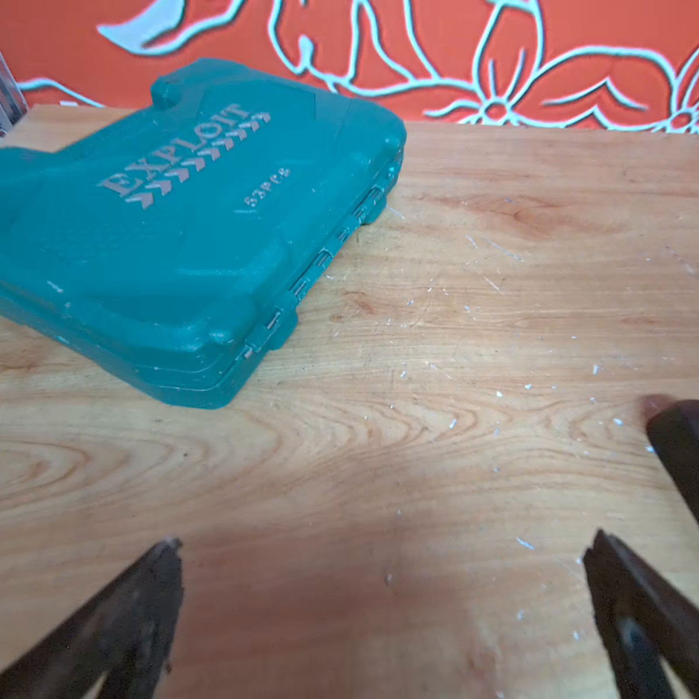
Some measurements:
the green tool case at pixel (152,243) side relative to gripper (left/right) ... left
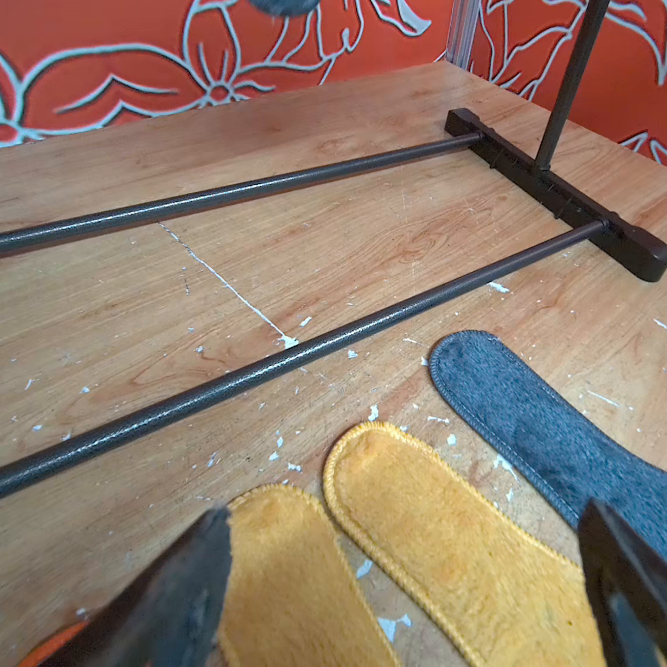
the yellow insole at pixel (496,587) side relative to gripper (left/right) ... right
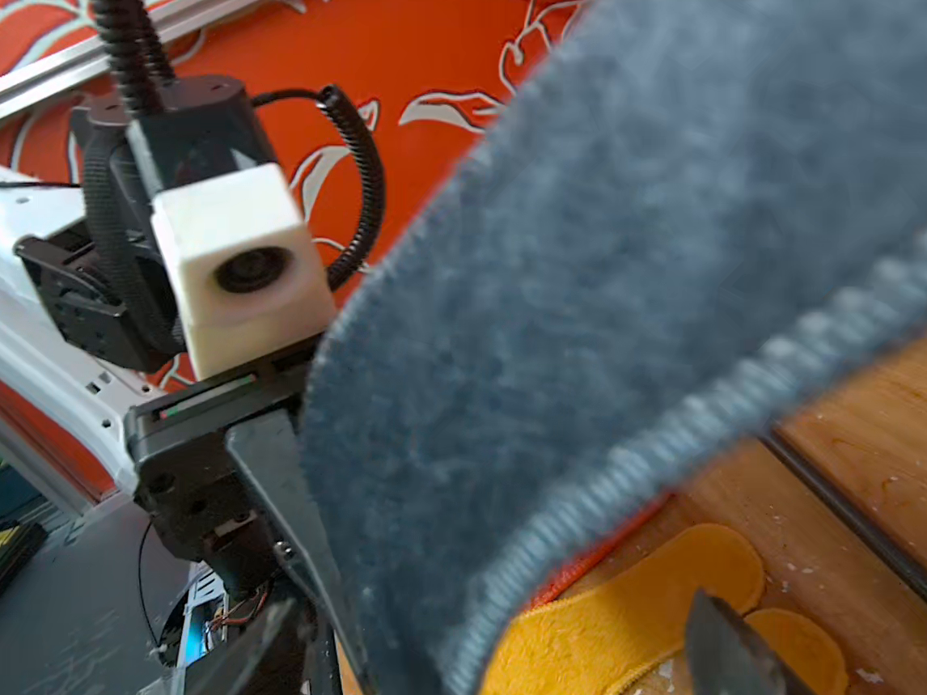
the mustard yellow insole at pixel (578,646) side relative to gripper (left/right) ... right
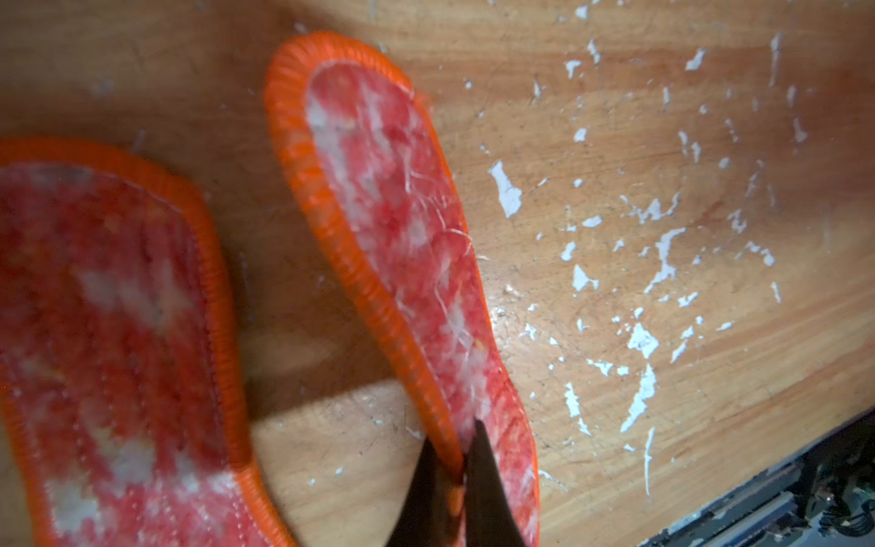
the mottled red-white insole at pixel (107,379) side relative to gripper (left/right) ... left
